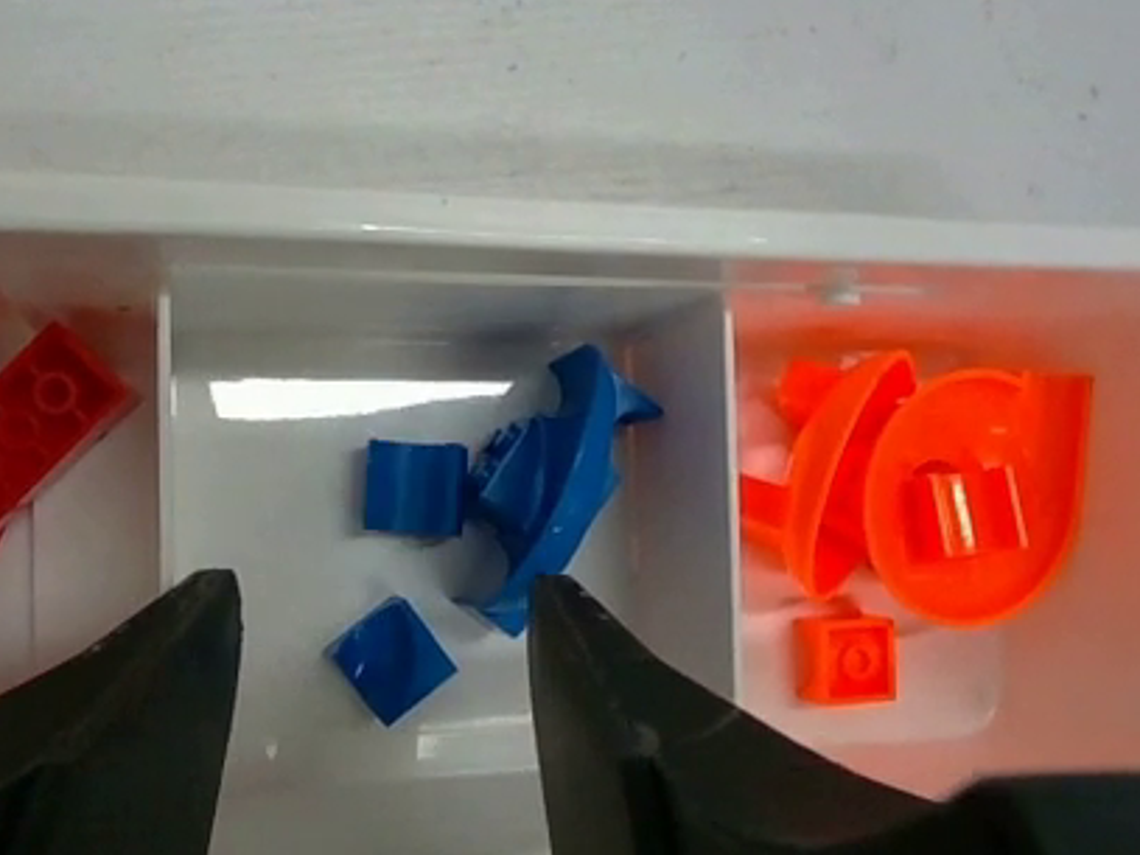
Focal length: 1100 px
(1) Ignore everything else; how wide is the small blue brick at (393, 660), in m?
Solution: approx. 0.015m
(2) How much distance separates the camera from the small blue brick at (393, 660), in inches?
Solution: approx. 7.4in
